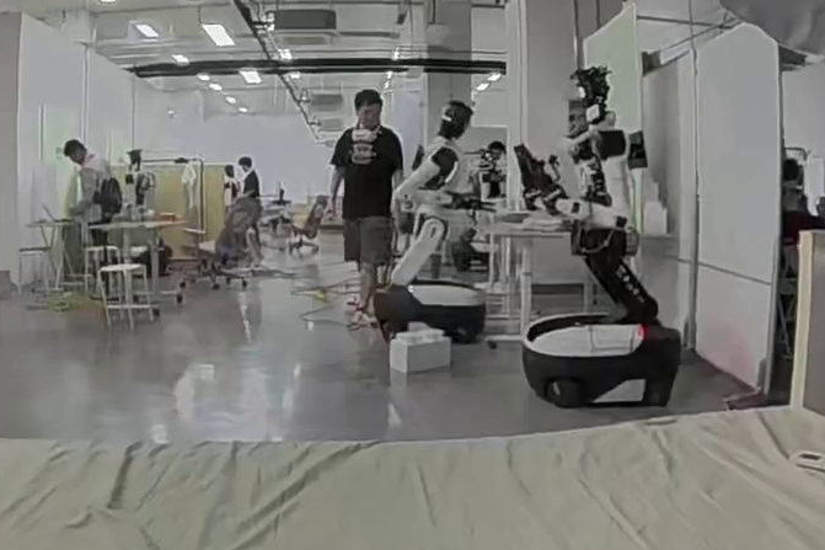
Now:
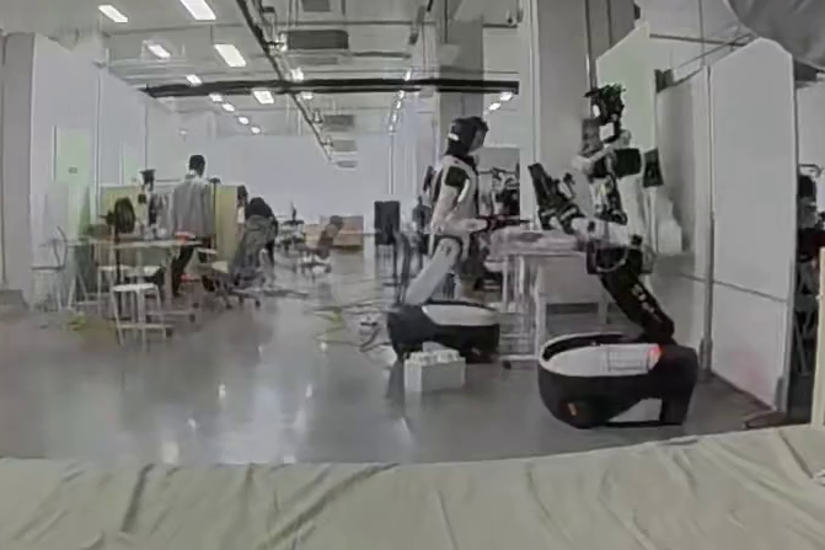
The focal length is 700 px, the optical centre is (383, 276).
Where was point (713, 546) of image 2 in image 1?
[688, 525]
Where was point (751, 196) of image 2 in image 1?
[736, 179]
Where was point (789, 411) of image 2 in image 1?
[771, 392]
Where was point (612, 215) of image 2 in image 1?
[597, 197]
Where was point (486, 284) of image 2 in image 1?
[472, 265]
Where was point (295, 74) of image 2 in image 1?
[283, 54]
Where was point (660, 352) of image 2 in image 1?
[644, 333]
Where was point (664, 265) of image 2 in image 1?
[648, 246]
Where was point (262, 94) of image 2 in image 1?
[249, 73]
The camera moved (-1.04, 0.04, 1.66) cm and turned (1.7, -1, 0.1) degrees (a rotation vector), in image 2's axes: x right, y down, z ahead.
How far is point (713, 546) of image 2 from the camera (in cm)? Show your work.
Match in image 1: (688, 525)
Lens distortion: too large to triangulate
Depth ≈ 84.9 cm
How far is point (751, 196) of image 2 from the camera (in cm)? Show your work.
Match in image 1: (736, 179)
Lens distortion: too large to triangulate
Depth ≈ 310.8 cm
